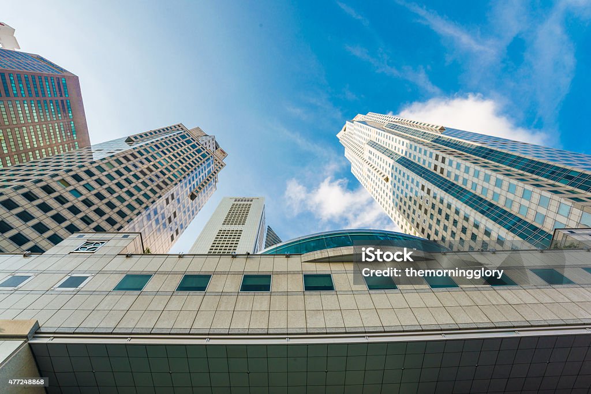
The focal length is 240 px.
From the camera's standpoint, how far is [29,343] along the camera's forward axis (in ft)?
40.7

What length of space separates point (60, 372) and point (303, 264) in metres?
15.2

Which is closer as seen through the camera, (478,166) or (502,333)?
(502,333)

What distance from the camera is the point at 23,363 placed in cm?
1197

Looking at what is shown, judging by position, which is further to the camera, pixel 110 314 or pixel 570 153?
pixel 570 153

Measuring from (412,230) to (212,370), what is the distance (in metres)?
74.2

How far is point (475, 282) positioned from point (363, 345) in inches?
398

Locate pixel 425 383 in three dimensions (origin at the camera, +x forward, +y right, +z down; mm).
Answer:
(13445, 7385, 10579)

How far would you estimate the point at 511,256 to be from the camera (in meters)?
19.3

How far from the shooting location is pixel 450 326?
13.5 m

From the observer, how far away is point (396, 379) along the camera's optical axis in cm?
1329

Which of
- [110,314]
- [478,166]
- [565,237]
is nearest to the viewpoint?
[110,314]

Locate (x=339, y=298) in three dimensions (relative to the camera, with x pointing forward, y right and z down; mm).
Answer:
(15664, 2881, 6715)

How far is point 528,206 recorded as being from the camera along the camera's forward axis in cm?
3925

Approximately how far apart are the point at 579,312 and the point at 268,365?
1878cm

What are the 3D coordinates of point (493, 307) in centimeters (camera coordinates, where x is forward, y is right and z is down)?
(1473, 1233, 686)

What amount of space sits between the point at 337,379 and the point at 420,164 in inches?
2887

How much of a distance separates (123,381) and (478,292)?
72.7 ft

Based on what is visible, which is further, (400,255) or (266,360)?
(400,255)

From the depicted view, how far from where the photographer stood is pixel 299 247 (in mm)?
26234

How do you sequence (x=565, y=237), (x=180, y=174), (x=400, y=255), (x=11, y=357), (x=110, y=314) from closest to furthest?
(x=11, y=357) < (x=110, y=314) < (x=400, y=255) < (x=565, y=237) < (x=180, y=174)

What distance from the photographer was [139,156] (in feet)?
198

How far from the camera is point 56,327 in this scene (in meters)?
13.3
